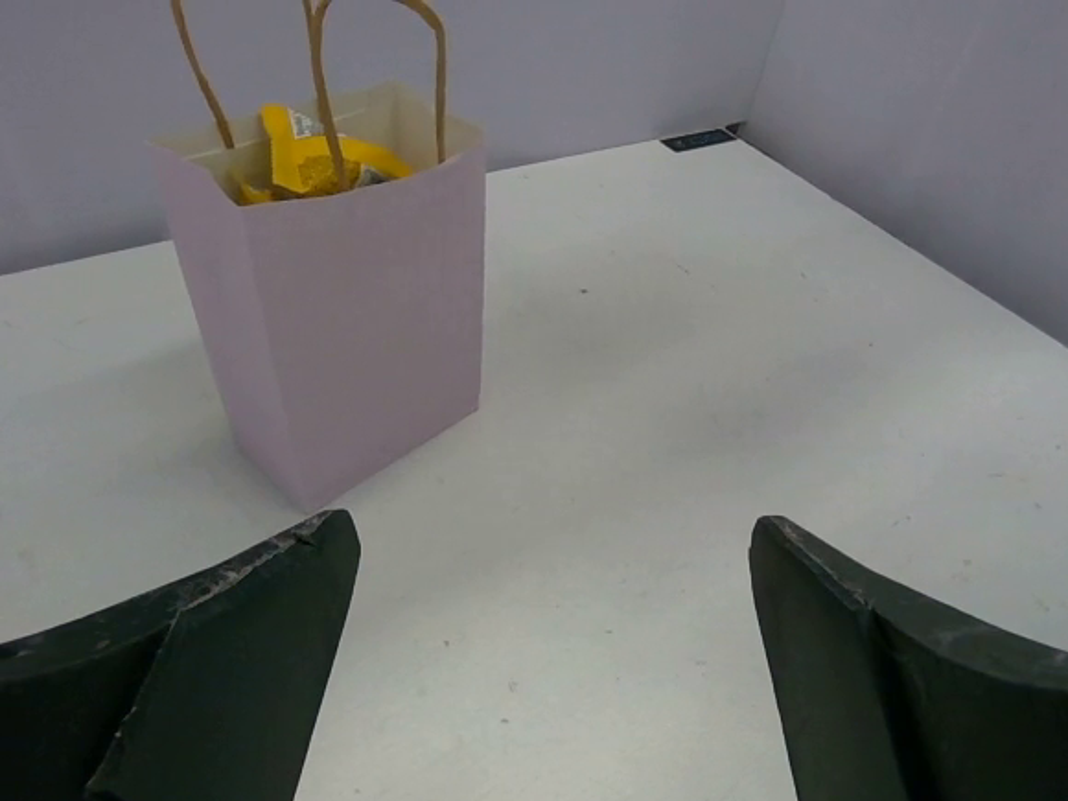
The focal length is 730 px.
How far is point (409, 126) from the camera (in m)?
0.417
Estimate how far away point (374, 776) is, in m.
0.357
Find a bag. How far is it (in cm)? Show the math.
Pixel: (341, 313)
Edge pixels: (177, 255), (483, 255)
Size in pixels = 483 - 177 = 306 px
Physical size ≈ 15.9 cm
Distance from the camera = focal length * physical size / size in pixels = 730 * 15.9 / 306 = 37.9 cm
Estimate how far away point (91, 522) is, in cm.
42.9
